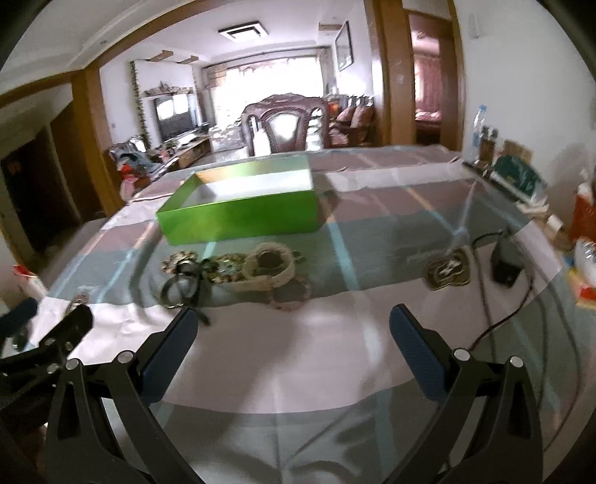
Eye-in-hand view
nearest pick (the spot at pixel (396, 288), the spot at pixel (288, 201)): spot at pixel (396, 288)
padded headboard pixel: not in frame
straight-line distance the spot at pixel (215, 142) to the green open box seen at (238, 220) (m): 4.986
depth to the spot at pixel (352, 68) (m): 2.892
